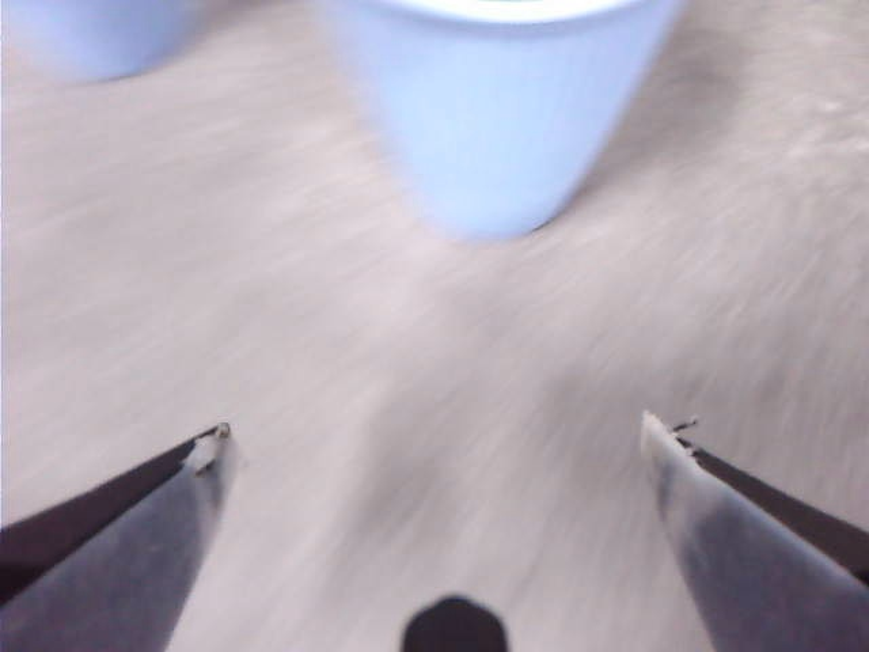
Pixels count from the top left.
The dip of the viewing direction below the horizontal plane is 74°.
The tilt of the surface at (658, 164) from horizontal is 0°.
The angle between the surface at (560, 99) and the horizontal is 83°.
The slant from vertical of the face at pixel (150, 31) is 8°.
